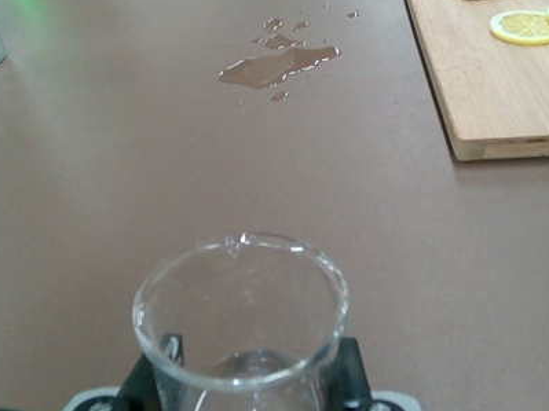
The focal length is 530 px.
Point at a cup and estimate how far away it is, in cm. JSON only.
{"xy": [238, 318], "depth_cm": 17.4}
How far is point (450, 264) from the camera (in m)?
0.26
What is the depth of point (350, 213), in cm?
29.9
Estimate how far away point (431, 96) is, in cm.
38.9
